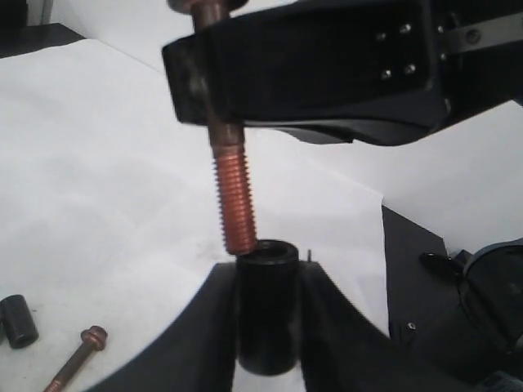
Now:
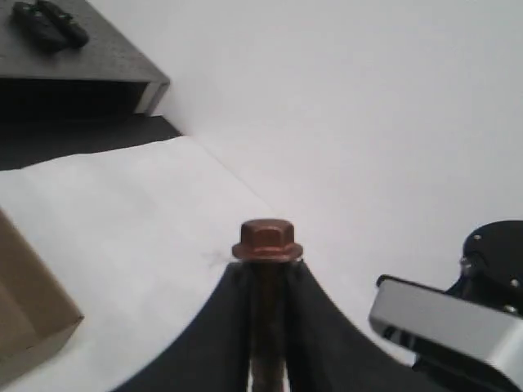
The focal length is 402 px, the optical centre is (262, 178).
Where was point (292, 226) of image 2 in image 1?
moved
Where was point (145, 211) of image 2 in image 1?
[46, 113]
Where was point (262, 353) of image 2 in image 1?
moved
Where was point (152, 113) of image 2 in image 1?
[48, 21]
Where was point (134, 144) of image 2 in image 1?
[28, 53]
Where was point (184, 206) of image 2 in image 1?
[97, 104]
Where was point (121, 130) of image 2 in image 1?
[9, 40]
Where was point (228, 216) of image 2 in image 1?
[154, 109]
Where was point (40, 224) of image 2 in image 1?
out of view
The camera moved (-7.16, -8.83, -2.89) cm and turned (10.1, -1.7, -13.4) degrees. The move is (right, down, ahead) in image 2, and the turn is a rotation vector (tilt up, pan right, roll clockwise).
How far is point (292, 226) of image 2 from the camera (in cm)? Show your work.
Match in image 1: it moved, so can't triangulate
Estimated depth ≈ 11.7 cm
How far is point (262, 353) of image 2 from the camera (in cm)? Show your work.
Match in image 1: it moved, so can't triangulate
Estimated depth ≈ 11.0 cm
